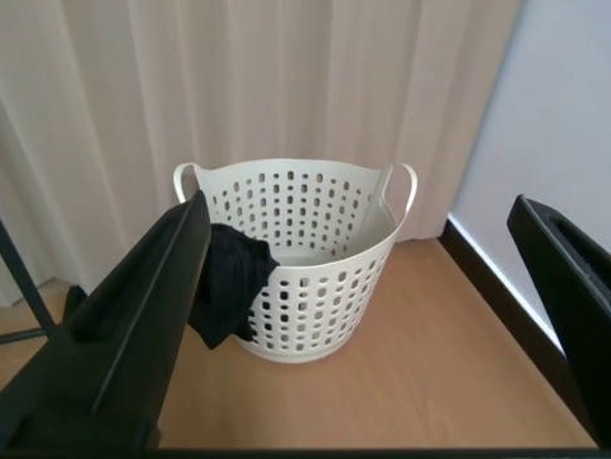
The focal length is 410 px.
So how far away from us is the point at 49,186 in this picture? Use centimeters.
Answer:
83.4 cm
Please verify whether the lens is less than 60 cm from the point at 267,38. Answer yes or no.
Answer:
no
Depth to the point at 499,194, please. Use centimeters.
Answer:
102.1 cm
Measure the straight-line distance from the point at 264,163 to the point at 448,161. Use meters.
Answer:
0.489 m
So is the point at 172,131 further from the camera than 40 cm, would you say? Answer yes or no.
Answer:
yes
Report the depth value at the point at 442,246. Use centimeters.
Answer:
126.6 cm
